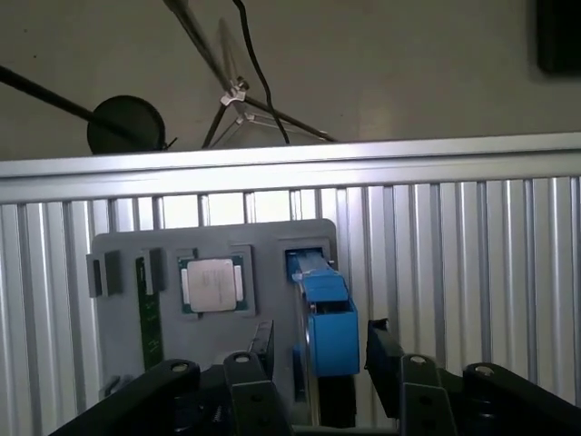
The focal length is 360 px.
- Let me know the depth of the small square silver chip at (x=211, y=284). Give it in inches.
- Maybe 11.2 inches.
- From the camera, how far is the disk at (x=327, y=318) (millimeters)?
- Estimated at 149 millimeters.
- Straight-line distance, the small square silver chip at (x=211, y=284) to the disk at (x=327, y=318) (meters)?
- That's roughly 0.157 meters.
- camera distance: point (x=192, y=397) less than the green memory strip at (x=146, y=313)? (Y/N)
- Y
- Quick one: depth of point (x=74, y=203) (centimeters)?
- Estimated at 30.4 centimeters.
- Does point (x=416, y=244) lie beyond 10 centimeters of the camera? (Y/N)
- Y
